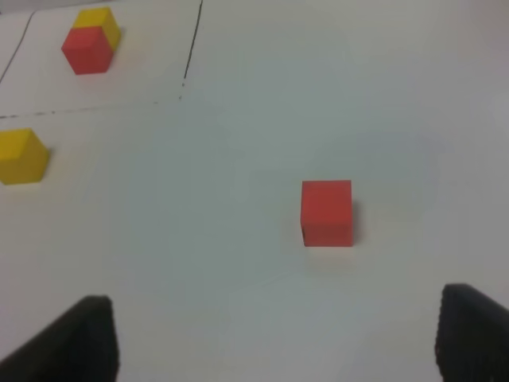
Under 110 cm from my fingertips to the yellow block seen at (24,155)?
yes

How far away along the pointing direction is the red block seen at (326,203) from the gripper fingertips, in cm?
24.7 cm

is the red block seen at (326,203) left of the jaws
no

